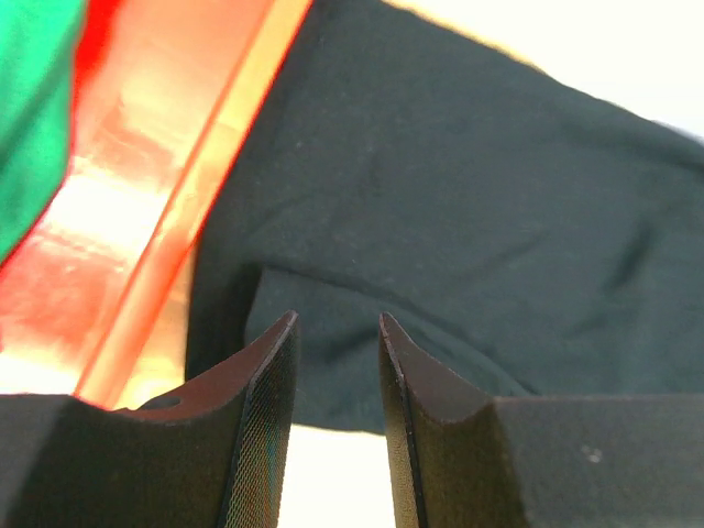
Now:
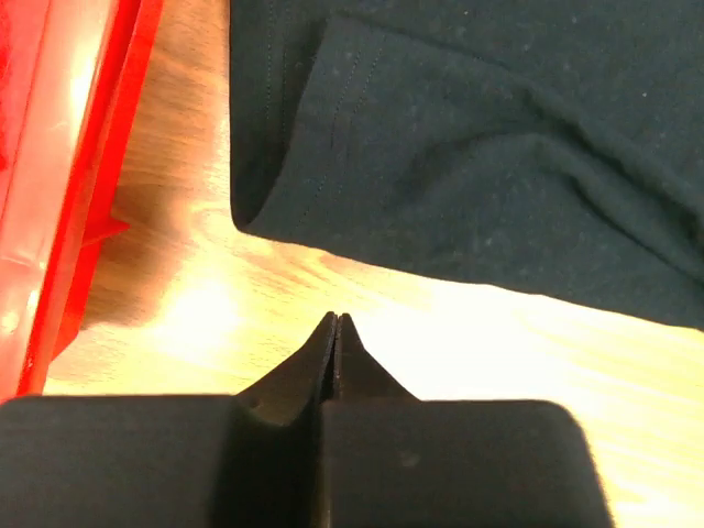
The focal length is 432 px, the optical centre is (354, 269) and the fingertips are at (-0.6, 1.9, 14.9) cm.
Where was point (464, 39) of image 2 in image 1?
[352, 276]
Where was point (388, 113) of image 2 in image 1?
[305, 326]
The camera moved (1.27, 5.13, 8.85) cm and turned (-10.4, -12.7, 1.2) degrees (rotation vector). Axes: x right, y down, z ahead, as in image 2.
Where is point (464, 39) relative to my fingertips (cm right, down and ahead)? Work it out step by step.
Match in image 1: (352, 276)
Lens distortion: small
Corrected for the turn = (352, 276) rotated by (10.4, 12.7, -1.2) degrees = (449, 195)
Shift in y = 195 − 39 = 156 px
Pixels from centre = 195 − 269 = -74 px
Depth = (focal length × move down − pixels from centre × move ahead) / shift = (432 × 5.13 − (-74) × 8.85) / 156 = (2216.16 − (-654.9)) / 156 = 2871.06 / 156 = 18.4 cm
Right of the camera ≈ 4.8 cm
Down from the camera ≈ -9.9 cm
From the fingertips = (right, down, depth) − fingertips = (4.8, -9.9, 18.4) − (-0.6, 1.9, 14.9) = (5.4, -11.8, 3.5) cm
Between the fingers? no
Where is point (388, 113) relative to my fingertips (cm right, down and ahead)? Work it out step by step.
Match in image 1: (305, 326)
Lens distortion: small
Corrected for the turn = (305, 326) rotated by (10.4, 12.7, -1.2) degrees = (402, 247)
Shift in y = 247 − 113 = 134 px
Pixels from centre = 247 − 269 = -22 px
Depth = (focal length × move down − pixels from centre × move ahead) / shift = (432 × 5.13 − (-22) × 8.85) / 134 = (2216.16 − (-194.7)) / 134 = 2410.86 / 134 = 18.0 cm
Right of the camera = (x − centre x) × depth / focal length = (388 − 354) × 18.0 / 432 = 1.4 cm
Down from the camera = (y − centre y) × depth / focal length = (113 − 269) × 18.0 / 432 = -6.5 cm
From the fingertips = (right, down, depth) − fingertips = (1.4, -6.5, 18.0) − (-0.6, 1.9, 14.9) = (2.0, -8.4, 3.1) cm
Between the fingers? no
